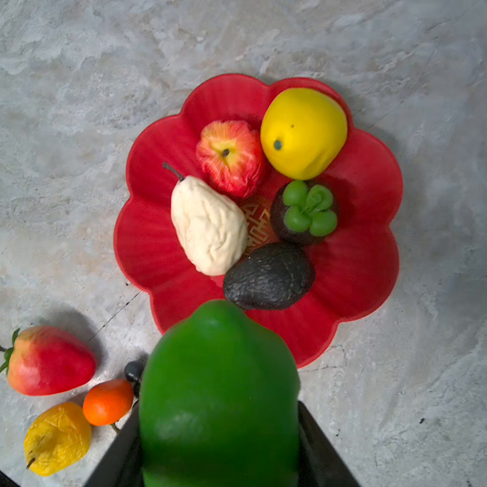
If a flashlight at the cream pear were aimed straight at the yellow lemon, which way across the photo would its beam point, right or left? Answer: Right
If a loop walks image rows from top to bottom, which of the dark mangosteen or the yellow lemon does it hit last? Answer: The dark mangosteen
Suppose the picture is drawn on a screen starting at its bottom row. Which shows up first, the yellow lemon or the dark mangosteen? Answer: The dark mangosteen
